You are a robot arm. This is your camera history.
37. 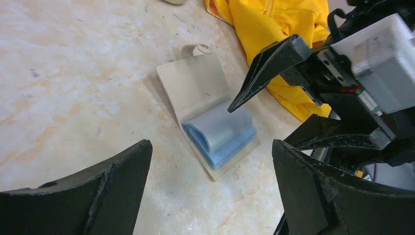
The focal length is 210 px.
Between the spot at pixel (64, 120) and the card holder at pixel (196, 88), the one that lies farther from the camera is the card holder at pixel (196, 88).
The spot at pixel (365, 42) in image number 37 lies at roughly 0.15 meters from the camera.
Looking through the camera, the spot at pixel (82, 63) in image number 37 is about 0.23 meters away.
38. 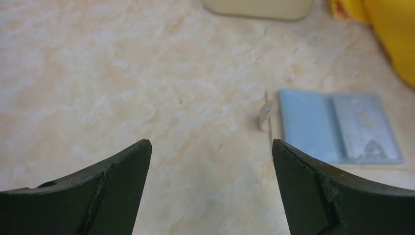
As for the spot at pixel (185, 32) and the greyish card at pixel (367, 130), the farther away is the spot at pixel (185, 32).
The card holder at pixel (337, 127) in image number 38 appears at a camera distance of 0.26 meters.
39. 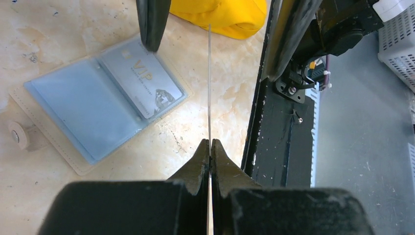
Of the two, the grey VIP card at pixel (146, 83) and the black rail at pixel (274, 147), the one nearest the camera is the grey VIP card.
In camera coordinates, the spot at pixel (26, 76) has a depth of 0.20 meters.
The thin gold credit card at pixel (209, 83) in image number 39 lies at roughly 0.30 meters from the camera.
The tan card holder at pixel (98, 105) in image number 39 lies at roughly 0.22 meters from the camera.
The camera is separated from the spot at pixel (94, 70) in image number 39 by 0.22 meters.
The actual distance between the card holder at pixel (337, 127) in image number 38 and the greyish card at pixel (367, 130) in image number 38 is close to 0.03 meters.
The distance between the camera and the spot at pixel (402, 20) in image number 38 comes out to 0.28 meters.
